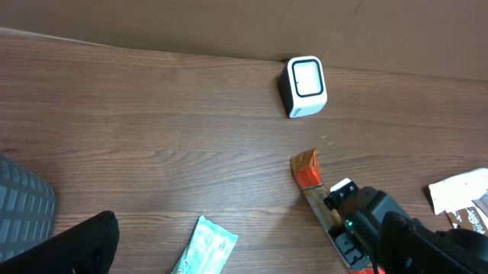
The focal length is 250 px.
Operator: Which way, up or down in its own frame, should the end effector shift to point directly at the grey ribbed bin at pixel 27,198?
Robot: Down.
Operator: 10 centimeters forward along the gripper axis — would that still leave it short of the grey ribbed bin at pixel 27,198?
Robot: Yes.
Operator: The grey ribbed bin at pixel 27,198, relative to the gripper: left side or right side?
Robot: Left.
